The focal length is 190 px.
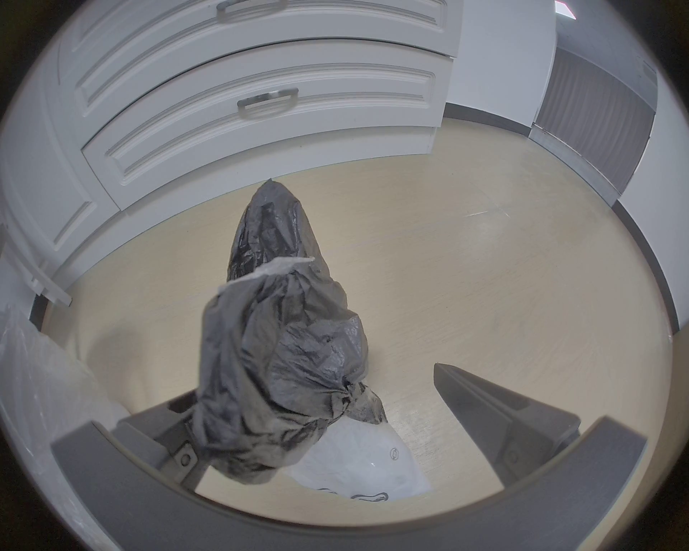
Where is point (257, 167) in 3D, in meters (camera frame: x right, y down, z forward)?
(-0.184, -0.229, 0.337)

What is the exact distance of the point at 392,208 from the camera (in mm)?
301

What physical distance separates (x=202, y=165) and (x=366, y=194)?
1.096ft

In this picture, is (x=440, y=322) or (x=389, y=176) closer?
(x=440, y=322)

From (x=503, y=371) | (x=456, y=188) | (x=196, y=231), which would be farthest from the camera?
(x=456, y=188)

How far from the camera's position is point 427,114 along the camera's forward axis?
13.13 inches

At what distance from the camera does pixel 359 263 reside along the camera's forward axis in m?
0.239

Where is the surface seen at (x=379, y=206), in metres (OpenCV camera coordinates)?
(0.059, -0.120, 0.306)

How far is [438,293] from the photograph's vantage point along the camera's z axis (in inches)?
8.28

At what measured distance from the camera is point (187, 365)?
168mm

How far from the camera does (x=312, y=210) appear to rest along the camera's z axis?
0.995ft

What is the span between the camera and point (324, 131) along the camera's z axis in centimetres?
31.9

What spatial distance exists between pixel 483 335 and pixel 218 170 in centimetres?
52.3

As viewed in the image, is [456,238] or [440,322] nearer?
[440,322]

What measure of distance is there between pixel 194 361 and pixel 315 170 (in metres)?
0.413

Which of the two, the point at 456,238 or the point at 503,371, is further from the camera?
the point at 456,238

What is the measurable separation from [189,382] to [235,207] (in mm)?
311

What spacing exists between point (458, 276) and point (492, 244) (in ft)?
0.361

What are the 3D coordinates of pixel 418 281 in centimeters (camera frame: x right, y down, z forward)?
(9.2, 0.6, 22.1)

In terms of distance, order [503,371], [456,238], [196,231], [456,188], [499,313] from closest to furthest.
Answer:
[503,371] → [499,313] → [456,238] → [196,231] → [456,188]

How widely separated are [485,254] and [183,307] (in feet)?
1.483

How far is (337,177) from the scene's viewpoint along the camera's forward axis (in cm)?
36.5

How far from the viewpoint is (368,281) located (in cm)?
22.4
